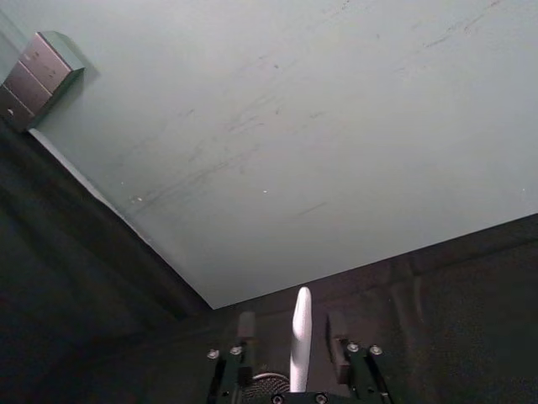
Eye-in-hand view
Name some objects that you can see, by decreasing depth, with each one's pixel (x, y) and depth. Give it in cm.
1. black curtain: [73, 274], 85.5 cm
2. metal block: [20, 82], 70.7 cm

